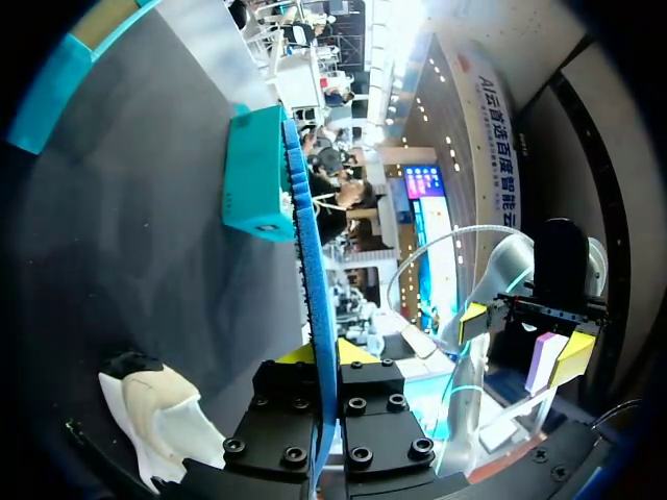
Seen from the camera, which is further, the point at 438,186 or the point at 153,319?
the point at 438,186

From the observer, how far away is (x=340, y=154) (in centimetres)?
269.1

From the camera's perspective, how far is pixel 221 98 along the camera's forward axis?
39.1 cm

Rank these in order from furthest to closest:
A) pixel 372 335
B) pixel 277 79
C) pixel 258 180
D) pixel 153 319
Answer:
pixel 372 335 → pixel 277 79 → pixel 258 180 → pixel 153 319

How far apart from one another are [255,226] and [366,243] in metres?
5.751

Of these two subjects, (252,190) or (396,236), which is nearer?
(252,190)

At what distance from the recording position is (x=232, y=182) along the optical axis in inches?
17.32

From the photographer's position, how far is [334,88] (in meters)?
3.951

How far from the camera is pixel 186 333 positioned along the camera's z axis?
28.5 cm

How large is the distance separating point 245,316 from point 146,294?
1.022 feet

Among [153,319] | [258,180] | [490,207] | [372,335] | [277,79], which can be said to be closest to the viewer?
[153,319]

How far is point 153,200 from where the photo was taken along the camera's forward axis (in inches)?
9.27

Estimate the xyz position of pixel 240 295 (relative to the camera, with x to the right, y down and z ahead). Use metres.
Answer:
(-0.222, 0.097, 0.497)

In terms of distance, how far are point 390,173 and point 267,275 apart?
6.520 meters

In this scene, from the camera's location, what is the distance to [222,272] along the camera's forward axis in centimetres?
42.8

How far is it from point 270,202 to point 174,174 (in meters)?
0.203

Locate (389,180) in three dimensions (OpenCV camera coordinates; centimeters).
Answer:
(176.0, -227.9, 633.0)

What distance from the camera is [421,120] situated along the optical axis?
583.9 cm

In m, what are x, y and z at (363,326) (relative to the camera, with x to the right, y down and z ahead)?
(0.429, 0.973, 2.880)

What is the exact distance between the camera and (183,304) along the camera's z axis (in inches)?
11.56

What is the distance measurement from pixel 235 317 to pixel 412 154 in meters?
7.061

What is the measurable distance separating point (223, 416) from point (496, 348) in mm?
6290

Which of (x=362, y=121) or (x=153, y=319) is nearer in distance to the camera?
(x=153, y=319)
